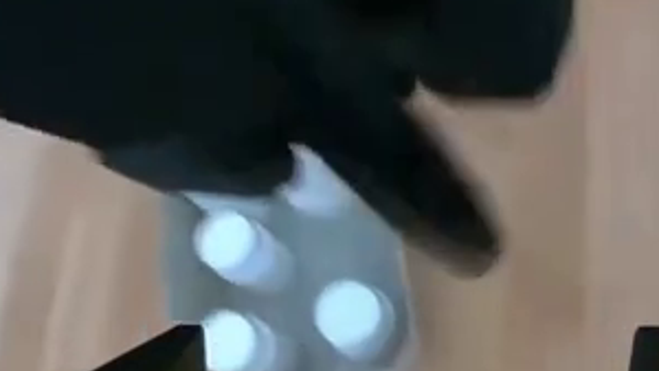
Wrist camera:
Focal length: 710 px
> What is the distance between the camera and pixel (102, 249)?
~20.7 inches
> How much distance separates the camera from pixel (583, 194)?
~17.0 inches
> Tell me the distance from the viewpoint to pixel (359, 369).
~15.7 inches
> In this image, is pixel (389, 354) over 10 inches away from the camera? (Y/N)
Y
